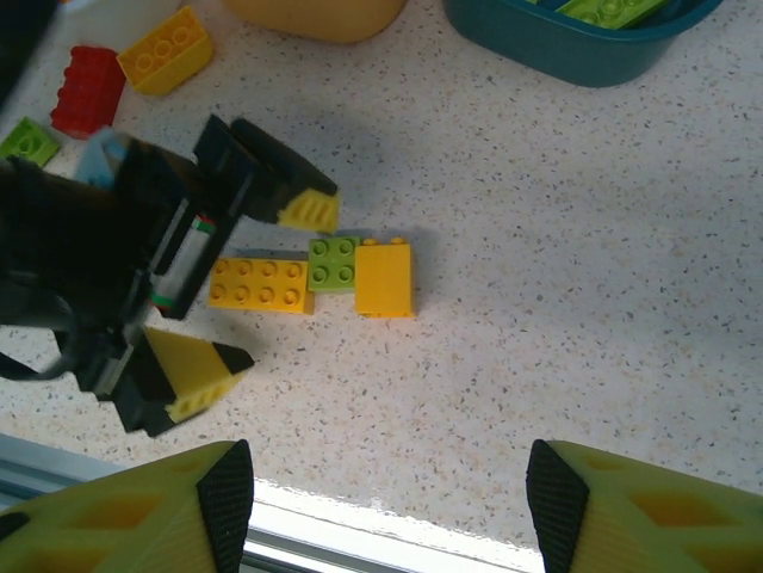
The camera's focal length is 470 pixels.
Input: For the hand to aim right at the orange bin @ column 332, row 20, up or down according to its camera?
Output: Up
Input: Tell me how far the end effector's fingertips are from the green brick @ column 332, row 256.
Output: ~19.7 cm
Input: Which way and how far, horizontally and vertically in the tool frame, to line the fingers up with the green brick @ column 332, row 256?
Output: Left by 3.3 cm, down by 3.2 cm
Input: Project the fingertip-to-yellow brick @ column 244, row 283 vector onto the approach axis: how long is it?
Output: ~19.0 cm
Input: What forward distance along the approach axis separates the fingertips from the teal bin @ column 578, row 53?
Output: ~21.7 cm
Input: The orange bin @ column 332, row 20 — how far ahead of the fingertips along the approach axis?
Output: ~26.0 cm
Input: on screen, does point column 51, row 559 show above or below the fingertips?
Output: Below
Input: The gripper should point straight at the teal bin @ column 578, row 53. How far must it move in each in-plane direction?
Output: Right by 10.5 cm, up by 7.7 cm
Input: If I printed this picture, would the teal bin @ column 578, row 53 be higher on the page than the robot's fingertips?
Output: Yes
